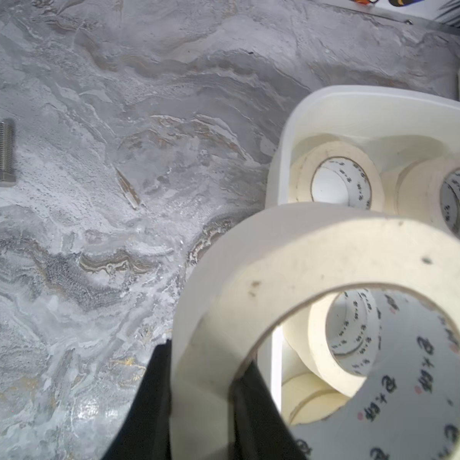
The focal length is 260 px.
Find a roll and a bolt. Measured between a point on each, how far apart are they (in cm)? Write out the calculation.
Roll: pixel (326, 248), depth ≈ 6.9 cm
Bolt: pixel (1, 178), depth ≈ 26.0 cm
Offset in the image plane ≈ 24.1 cm
Depth offset = 26.0 - 6.9 = 19.1 cm
Straight-line distance = √(offset in the image plane² + depth offset²) = √(24.1² + 19.1²) = 30.8 cm
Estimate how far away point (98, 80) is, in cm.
30.9
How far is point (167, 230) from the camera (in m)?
0.30
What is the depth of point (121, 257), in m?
0.29
